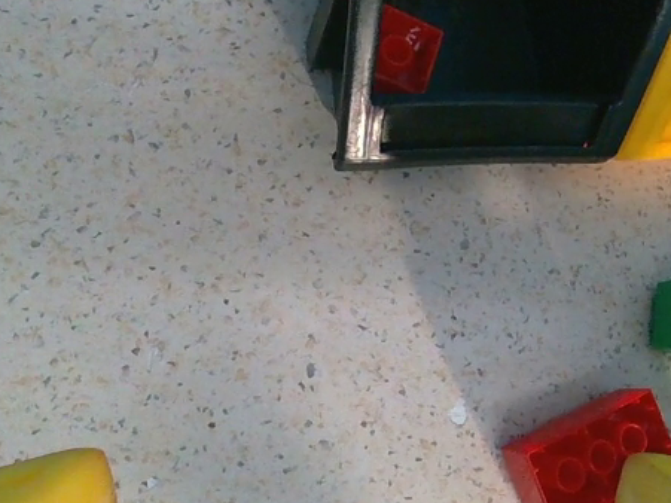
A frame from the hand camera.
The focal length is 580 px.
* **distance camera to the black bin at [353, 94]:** 7.7 inches
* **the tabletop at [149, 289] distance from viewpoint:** 8.5 inches
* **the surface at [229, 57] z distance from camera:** 9.5 inches
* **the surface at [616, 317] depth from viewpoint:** 10.1 inches
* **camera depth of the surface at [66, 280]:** 8.3 inches
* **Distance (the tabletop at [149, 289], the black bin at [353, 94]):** 4.0 inches
